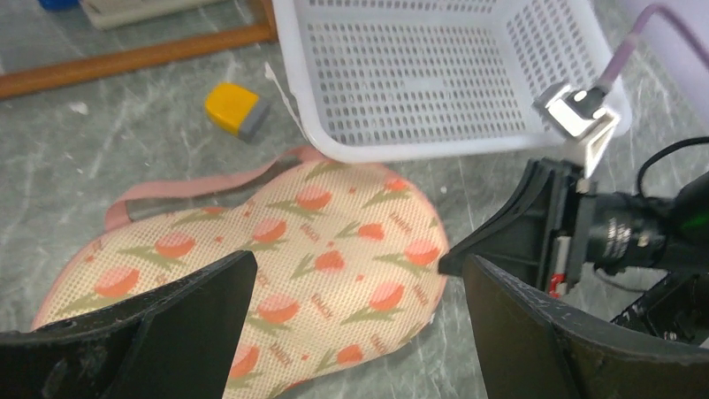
Which border of the image, right or left, is farther from the pink strap at <164, 189>?
right
Pushing it toward the image centre, which direction does the pink strap at <164, 189> go: right or left?
right
